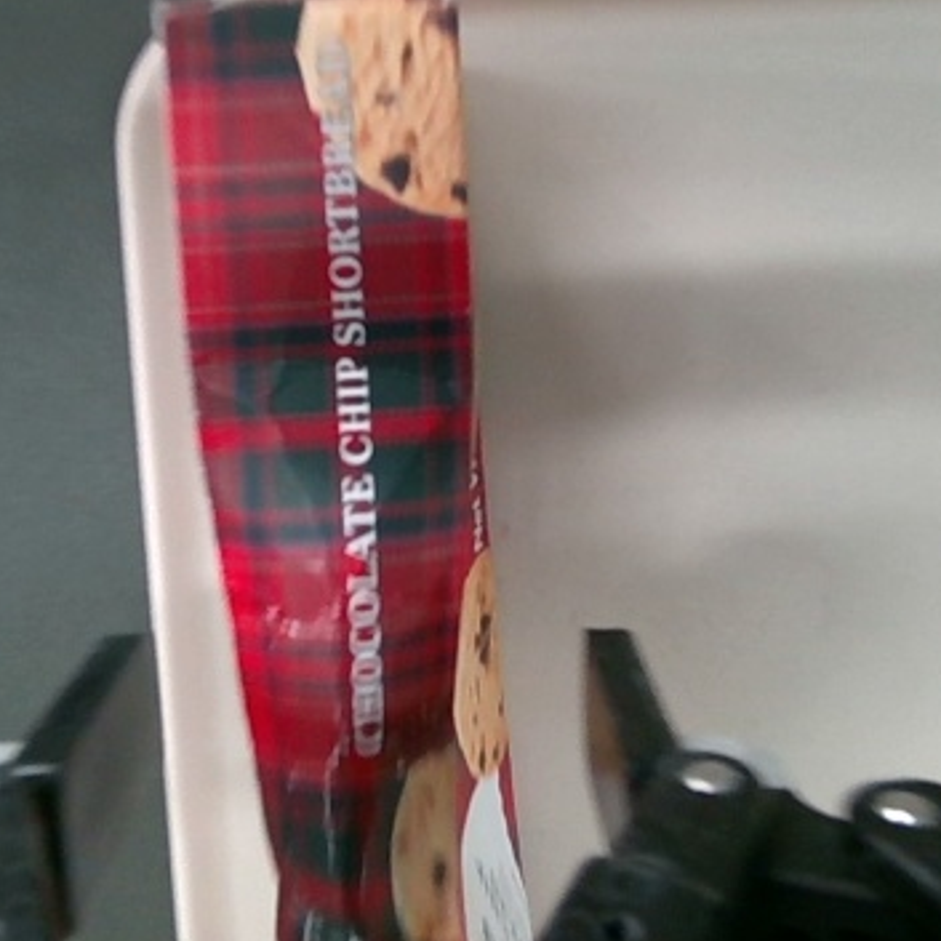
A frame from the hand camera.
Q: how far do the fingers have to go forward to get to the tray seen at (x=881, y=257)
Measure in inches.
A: Roughly 1.9 inches ahead of the tips.
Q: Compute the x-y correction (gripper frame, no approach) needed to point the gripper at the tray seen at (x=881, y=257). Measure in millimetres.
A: You'd move 100 millimetres right and 59 millimetres up.
